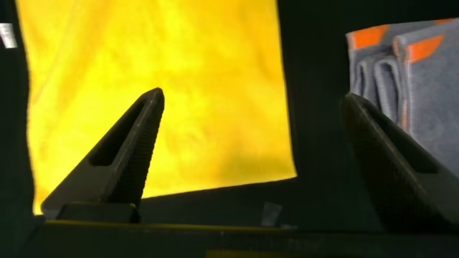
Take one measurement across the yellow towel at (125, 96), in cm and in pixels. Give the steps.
Actual span ≈ 27.8 cm
Opposite edges: (28, 106), (284, 81)
Apparent span = √((284 - 28)² + (106 - 81)²) = 257 px
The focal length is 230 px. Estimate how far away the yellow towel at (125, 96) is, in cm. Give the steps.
Depth = focal length × actual span / apparent span = 230 × 27.8 / 257 = 24.9 cm
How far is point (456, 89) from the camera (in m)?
0.274
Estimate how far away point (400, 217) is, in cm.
8.1
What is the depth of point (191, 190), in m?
0.254
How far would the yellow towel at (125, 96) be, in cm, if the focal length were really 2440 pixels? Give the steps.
Depth = focal length × actual span / apparent span = 2440 × 27.8 / 257 = 263.9 cm
